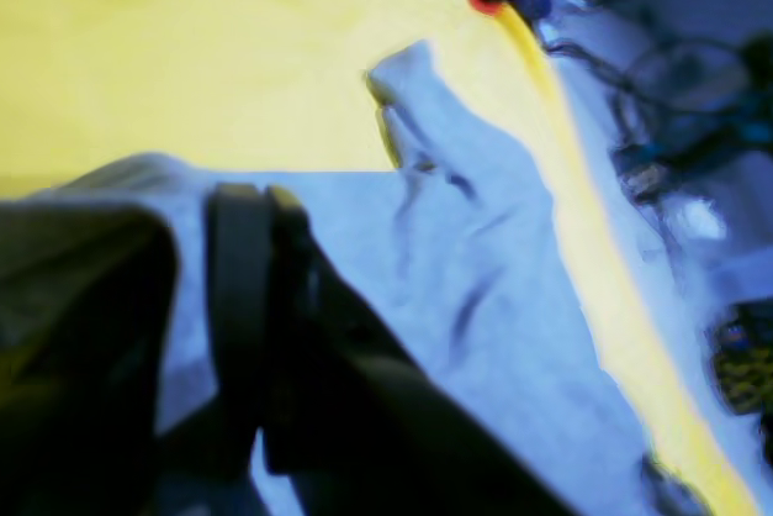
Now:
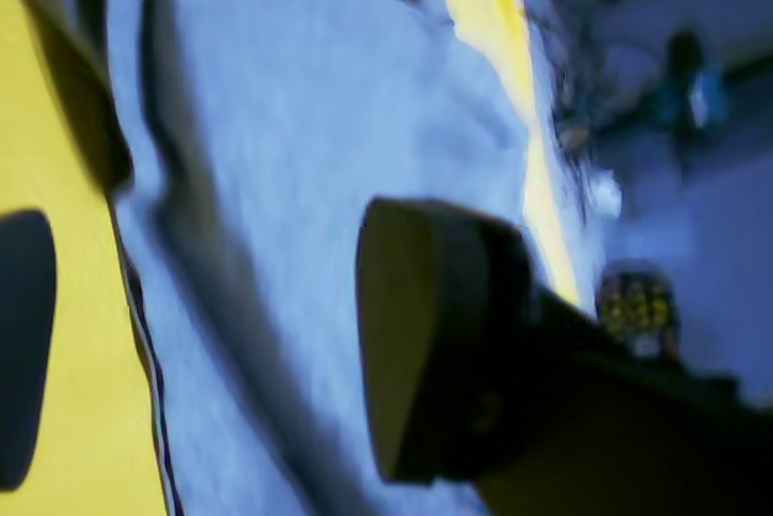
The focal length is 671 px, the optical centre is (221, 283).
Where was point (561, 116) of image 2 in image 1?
[623, 153]
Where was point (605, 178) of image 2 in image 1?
[698, 202]
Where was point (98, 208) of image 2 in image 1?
out of view
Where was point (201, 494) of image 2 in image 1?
out of view
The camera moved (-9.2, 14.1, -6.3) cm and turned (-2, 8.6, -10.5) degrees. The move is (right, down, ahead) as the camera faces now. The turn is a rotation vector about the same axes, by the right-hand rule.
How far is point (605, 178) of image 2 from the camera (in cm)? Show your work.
In image 1: (698, 202)
Lens distortion: small
With the camera's turn undone = (698, 202) rotated by (2, -8.6, 10.5) degrees = (569, 259)
Disparity in y = 259 - 178 = 81 px
Pixels from centre = 259 - 283 = -24 px
Depth = (focal length * move down - pixels from centre * move ahead) / disparity = (671 * 14.1 - (-24) * (-6.3)) / 81 = (9461.1 - 151.2) / 81 = 9309.9 / 81 = 114.9 cm
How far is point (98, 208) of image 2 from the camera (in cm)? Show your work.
In image 1: out of view, so can't triangulate
Depth ~ 20.8 cm
